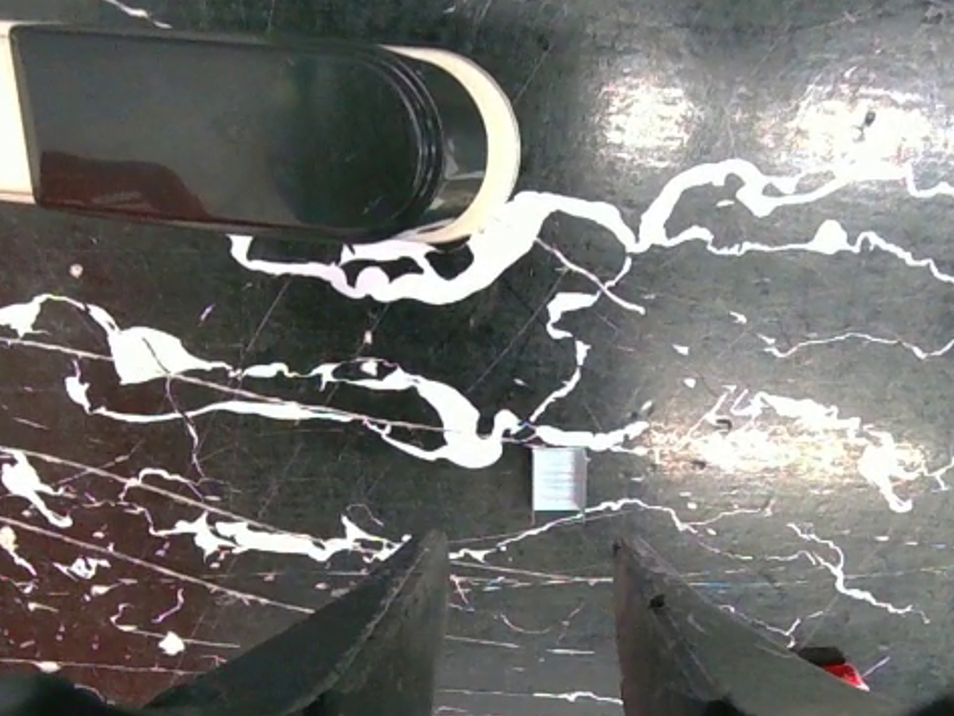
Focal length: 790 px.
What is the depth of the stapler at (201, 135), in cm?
10.6
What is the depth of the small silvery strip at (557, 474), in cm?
20.6
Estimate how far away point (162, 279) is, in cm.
17.4
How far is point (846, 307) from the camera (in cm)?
17.7
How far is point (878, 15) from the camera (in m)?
0.155
